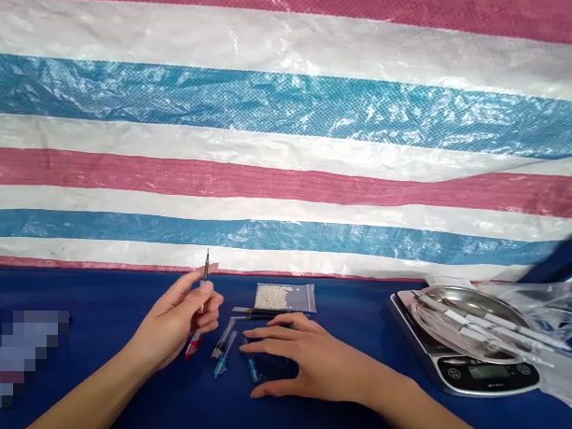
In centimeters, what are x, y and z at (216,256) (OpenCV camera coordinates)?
(-12.8, 10.0, 51.7)

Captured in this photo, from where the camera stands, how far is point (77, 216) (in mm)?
474

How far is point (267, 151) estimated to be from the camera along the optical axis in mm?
390

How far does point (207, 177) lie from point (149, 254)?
0.762 feet

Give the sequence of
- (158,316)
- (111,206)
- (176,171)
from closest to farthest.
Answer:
(158,316) < (176,171) < (111,206)

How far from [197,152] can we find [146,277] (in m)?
0.318

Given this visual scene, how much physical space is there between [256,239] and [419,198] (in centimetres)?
26.5

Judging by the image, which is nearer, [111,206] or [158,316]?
[158,316]

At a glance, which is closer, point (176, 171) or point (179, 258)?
point (176, 171)

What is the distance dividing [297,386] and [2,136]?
56.6cm

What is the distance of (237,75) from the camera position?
0.352m

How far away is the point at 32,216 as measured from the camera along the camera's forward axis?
0.467m

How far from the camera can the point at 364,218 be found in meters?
0.490

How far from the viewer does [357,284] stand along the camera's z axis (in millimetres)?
552

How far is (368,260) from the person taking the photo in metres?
0.525

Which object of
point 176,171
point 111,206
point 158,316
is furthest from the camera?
point 111,206

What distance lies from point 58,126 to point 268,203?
308mm

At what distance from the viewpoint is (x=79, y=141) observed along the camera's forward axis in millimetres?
392

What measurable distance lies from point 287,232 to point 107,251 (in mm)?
336

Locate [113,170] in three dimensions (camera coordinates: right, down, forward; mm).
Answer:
(-255, -86, 428)

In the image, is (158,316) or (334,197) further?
(334,197)

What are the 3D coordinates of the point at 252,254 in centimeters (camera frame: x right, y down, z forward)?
(-6.2, 9.7, 52.0)

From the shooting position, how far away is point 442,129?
1.240 feet
